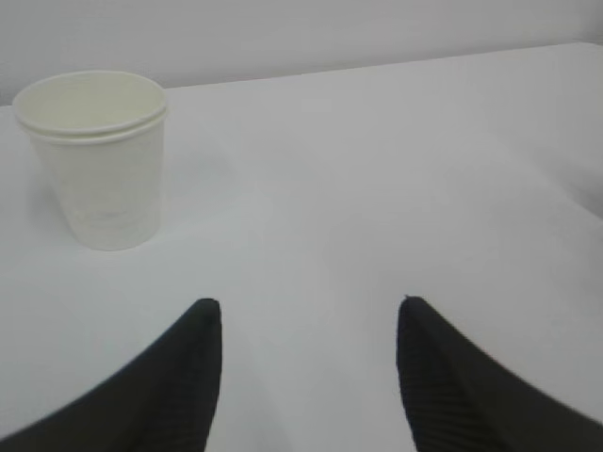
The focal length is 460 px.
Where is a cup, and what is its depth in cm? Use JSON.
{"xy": [80, 134], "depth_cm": 22.8}
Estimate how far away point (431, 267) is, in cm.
30.1
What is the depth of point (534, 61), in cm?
63.2
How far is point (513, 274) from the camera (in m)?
0.303
